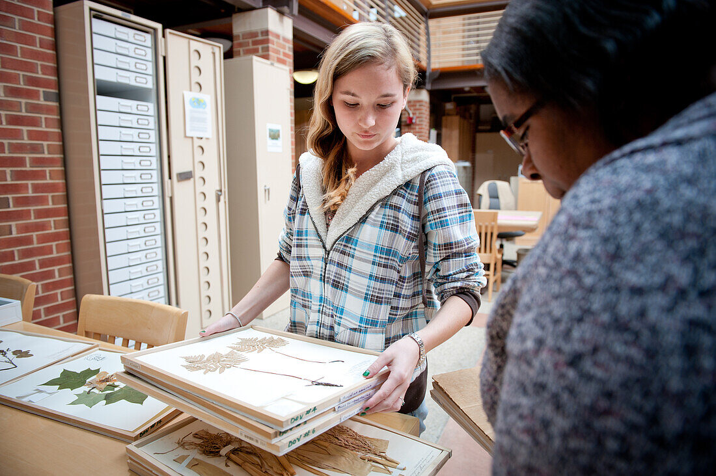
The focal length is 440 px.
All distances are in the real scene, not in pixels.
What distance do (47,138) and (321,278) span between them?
2.29 m

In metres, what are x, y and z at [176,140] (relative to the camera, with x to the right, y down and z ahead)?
(-1.29, -0.69, 3.15)

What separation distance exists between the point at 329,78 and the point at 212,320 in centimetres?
292

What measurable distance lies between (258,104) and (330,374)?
11.5ft

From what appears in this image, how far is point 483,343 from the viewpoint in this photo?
12.6 feet

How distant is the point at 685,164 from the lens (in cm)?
30

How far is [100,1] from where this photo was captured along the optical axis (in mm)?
4379

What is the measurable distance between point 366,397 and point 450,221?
466mm

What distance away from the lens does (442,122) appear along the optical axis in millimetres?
11836

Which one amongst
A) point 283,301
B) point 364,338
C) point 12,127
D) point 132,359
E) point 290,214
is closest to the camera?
point 132,359

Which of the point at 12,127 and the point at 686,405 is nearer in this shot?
the point at 686,405

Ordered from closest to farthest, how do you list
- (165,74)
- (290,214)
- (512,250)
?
(290,214), (165,74), (512,250)

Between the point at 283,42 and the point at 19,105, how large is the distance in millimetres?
2569

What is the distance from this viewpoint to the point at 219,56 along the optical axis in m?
3.44

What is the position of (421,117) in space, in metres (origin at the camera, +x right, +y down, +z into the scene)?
(1.24, -2.36, 8.64)

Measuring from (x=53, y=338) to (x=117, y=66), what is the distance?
1973 mm

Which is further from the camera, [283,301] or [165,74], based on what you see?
[283,301]

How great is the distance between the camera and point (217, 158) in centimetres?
355

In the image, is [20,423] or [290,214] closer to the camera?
[20,423]

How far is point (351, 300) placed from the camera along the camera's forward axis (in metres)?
1.11

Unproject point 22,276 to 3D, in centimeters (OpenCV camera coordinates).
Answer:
(-186, 21, 244)

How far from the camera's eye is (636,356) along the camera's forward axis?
283 millimetres

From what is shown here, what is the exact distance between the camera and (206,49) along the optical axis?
3.36 meters
